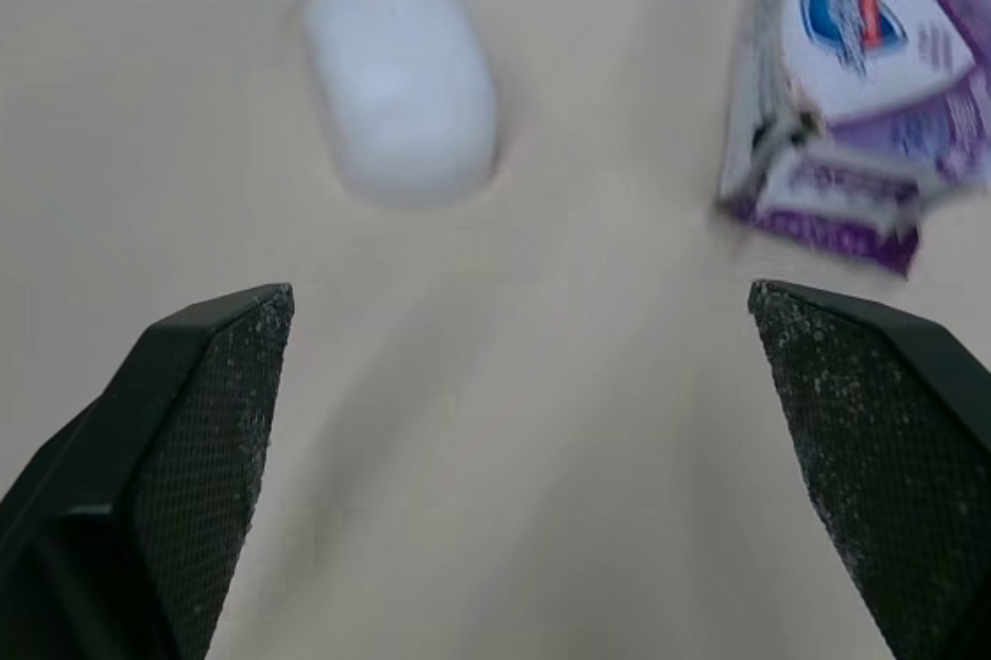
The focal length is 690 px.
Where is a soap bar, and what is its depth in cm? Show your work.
Location: (401, 89)
Opposite edges: (324, 106), (488, 65)
Size in pixels = √((488 - 324)² + (106 - 65)²) = 169 px
Physical size ≈ 4.1 cm
Depth = focal length · physical size / size in pixels = 690 · 4.1 / 169 = 16.7 cm
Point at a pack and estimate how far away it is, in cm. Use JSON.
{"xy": [871, 60], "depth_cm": 16.0}
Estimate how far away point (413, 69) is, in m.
0.158
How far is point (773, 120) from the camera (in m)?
0.158
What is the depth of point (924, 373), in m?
0.067
